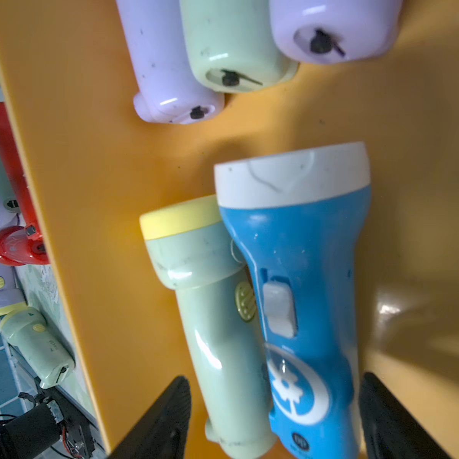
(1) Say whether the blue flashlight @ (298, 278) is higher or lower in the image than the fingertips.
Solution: higher
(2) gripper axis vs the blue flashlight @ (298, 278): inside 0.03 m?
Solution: nope
